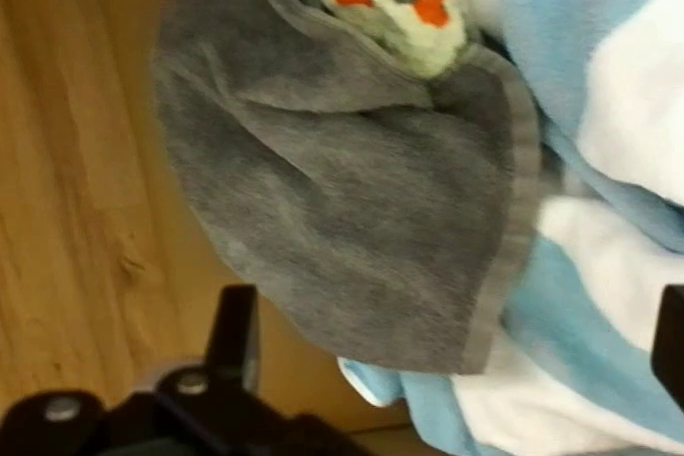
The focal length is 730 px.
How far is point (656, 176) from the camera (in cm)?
39.9
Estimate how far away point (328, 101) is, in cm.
47.7
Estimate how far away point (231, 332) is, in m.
0.14
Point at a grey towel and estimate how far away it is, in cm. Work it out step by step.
Location: (358, 166)
Edges: (158, 35), (519, 273)
Span in pixels = √((519 - 158)² + (273 - 35)²) = 432 px
Real span ≈ 31.7 cm
Depth = focal length × real span / span in pixels = 730 × 31.7 / 432 = 53.6 cm
